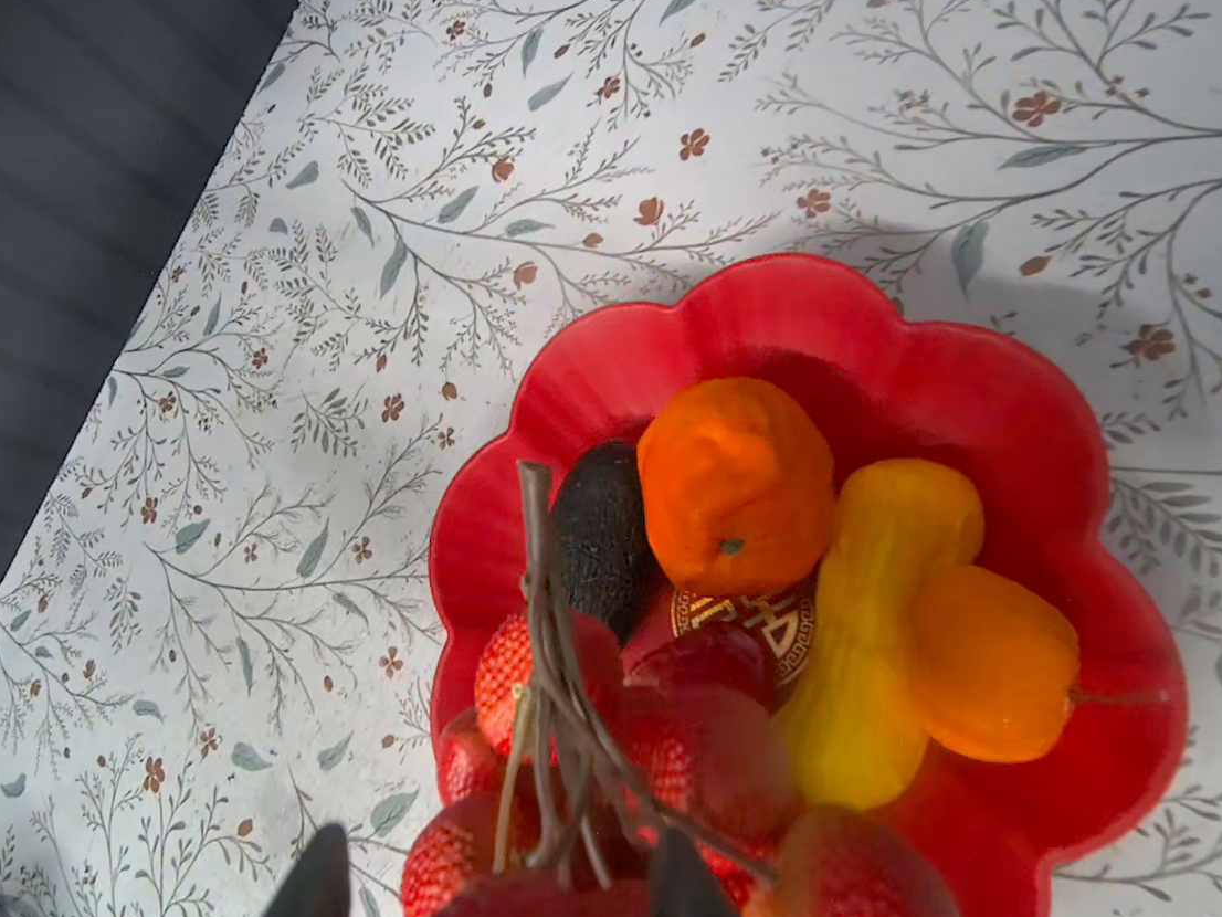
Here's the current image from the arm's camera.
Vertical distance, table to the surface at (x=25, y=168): 9 centimetres
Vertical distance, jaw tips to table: 23 centimetres
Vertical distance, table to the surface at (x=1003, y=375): 5 centimetres
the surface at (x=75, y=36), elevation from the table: 10 centimetres
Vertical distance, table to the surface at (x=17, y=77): 12 centimetres
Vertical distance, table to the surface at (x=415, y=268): 0 centimetres
